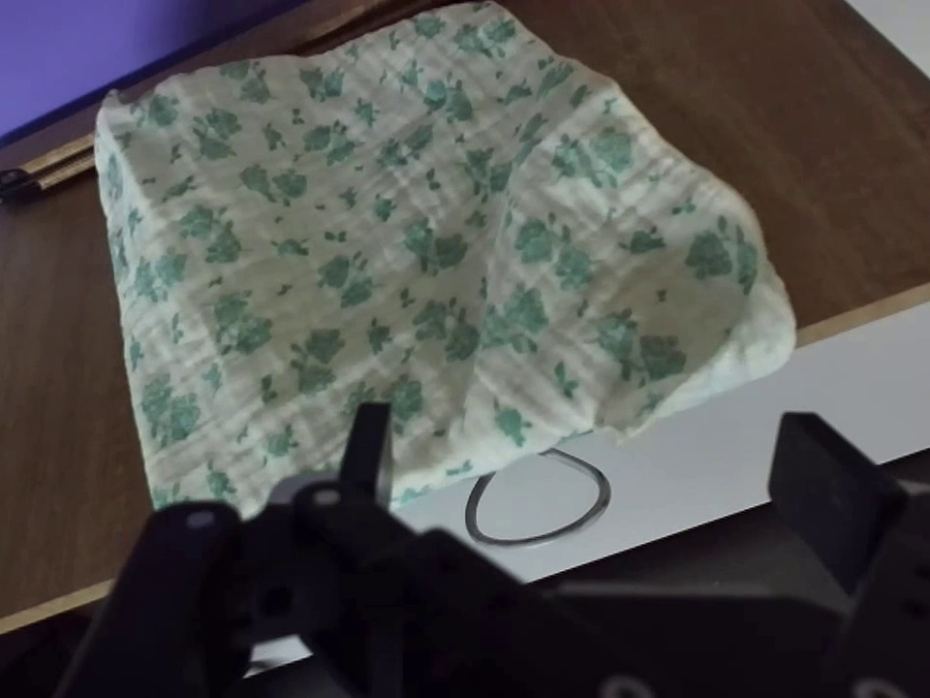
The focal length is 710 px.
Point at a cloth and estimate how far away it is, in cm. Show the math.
Location: (421, 234)
Opposite edges: (122, 331), (718, 180)
Span in pixels = √((718 − 122)² + (331 − 180)²) = 615 px
True span ≈ 21.1 cm
Distance = focal length × true span ÷ span in pixels = 710 × 21.1 ÷ 615 = 24.4 cm
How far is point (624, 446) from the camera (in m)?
0.548
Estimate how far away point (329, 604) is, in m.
0.117
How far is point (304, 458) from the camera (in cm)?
22.0
